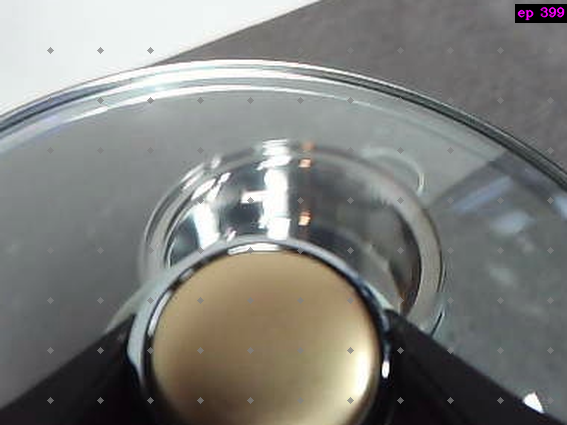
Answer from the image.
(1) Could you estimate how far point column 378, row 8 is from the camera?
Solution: It's about 981 millimeters away.
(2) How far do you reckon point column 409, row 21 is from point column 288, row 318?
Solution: I'd say 917 millimeters.
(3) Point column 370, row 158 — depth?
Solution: 204 millimeters from the camera.
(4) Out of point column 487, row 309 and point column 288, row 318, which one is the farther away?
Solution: Point column 487, row 309 is farther.
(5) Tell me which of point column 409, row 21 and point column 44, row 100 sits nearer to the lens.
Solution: Looks like point column 44, row 100.
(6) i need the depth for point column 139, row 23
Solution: About 854 millimeters.
